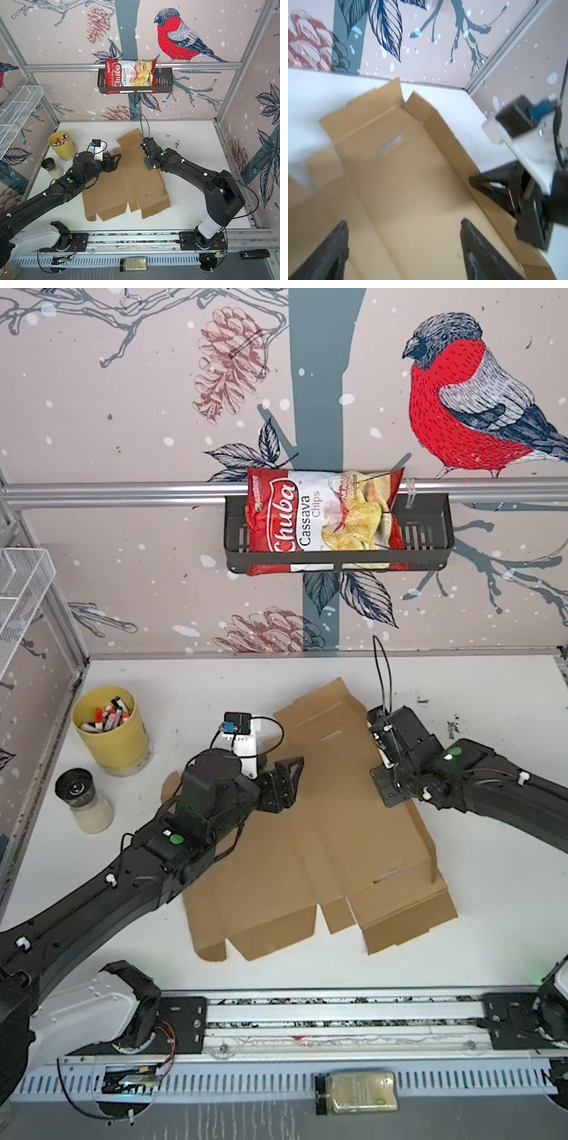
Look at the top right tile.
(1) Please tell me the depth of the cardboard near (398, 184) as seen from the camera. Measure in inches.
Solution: approximately 10.5 in
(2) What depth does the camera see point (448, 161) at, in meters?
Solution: approximately 0.296 m
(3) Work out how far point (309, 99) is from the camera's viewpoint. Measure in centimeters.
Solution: approximately 32.5 cm
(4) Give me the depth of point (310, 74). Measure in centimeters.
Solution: approximately 36.5 cm
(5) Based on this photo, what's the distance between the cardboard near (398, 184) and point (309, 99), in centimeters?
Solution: approximately 28.0 cm
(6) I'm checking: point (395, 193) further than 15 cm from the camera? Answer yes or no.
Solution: yes
